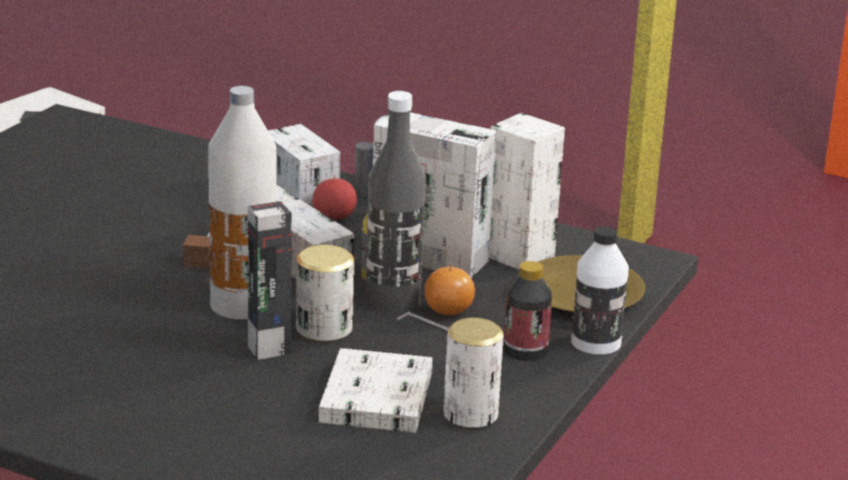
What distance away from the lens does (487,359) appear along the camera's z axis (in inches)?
85.45

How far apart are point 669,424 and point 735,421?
14.7 centimetres

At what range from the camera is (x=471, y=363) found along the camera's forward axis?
2.17 metres

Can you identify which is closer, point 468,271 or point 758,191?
point 468,271

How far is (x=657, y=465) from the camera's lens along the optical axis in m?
3.75

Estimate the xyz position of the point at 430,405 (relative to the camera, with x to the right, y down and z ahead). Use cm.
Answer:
(0.8, 20.5, 225.9)

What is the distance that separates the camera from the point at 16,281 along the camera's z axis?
2.52 m

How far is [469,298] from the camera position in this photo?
8.048 ft

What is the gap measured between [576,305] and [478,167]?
9.98 inches

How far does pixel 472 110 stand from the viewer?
5.49 meters

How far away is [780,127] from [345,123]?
1.31 metres

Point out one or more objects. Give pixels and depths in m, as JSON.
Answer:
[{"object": "box", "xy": [525, 190], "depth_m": 2.552}]

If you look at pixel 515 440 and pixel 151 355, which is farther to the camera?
pixel 151 355

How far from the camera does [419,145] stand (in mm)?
2525

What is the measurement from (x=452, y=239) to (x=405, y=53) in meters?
3.42

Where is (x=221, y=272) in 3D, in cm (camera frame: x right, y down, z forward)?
(-26.9, 4.3, 242.1)

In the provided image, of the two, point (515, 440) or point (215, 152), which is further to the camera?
point (215, 152)

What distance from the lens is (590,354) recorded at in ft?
7.85
